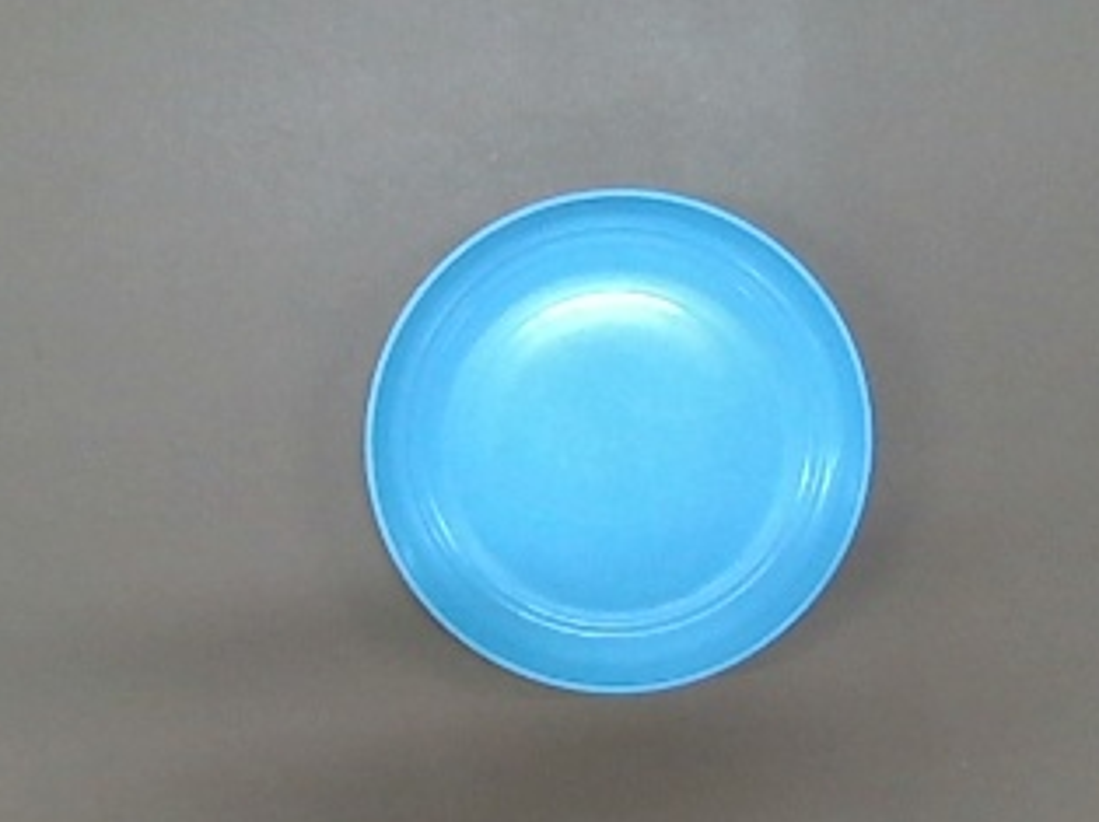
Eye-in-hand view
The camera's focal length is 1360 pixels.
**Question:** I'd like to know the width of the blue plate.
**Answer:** 0.196 meters.

